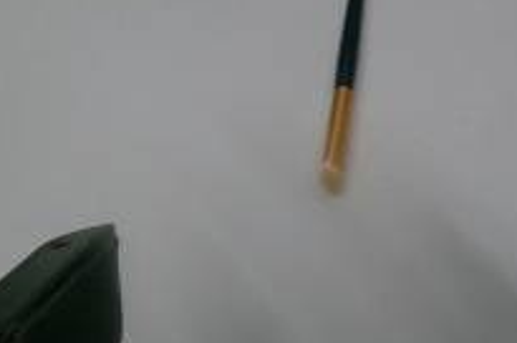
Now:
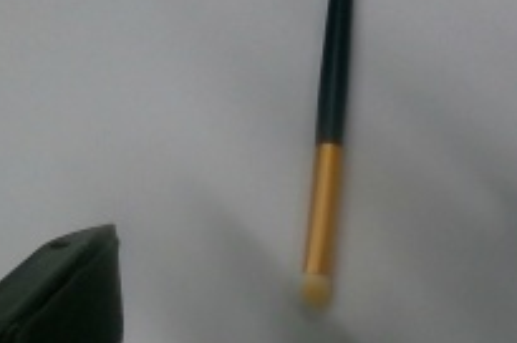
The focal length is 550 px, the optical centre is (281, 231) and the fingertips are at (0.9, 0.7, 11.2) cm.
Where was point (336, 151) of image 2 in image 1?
[348, 94]
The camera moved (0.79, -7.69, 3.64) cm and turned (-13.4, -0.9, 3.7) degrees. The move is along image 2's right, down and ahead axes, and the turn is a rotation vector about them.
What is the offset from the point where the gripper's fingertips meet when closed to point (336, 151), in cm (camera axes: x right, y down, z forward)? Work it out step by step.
In image 1: (348, 94)
Lens distortion: small
Without the rotation = (348, 94) rotated by (13.4, 0.9, -3.7) degrees = (349, -59)
Disparity in y = -59 - 151 = -210 px
Pixels from centre = -59 - 231 = -290 px
Depth = (focal length × move down - pixels from centre × move ahead) / disparity = (550 × (-7.69) - (-290) × 3.64) / (-210) = (-4229.5 - (-1055.6)) / (-210) = -3173.9 / (-210) = 15.1 cm
Right of the camera = (x - centre x) × depth / focal length = (336 - 281) × 15.1 / 550 = 1.5 cm
Down from the camera = (y - centre y) × depth / focal length = (151 - 231) × 15.1 / 550 = -2.2 cm
Offset = (right, down, depth) - fingertips = (1.5, -2.2, 15.1) - (0.9, 0.7, 11.2) = (0.6, -2.9, 3.9) cm
If I closed now, would that point be between the fingertips? no
